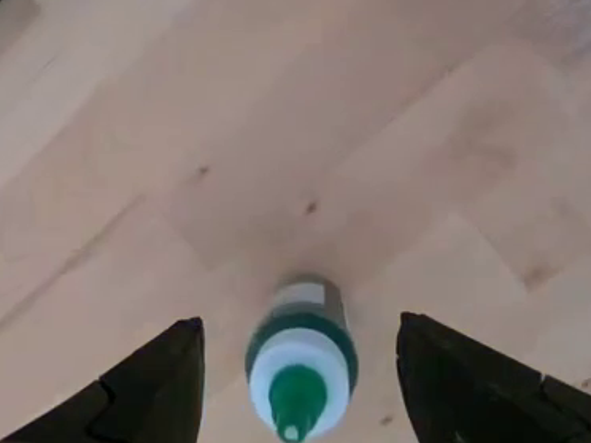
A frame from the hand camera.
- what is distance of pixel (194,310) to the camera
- 24.0 centimeters.
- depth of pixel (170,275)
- 23.9 centimeters.
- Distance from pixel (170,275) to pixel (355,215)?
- 9.0 centimeters.
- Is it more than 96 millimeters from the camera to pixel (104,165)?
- Yes.
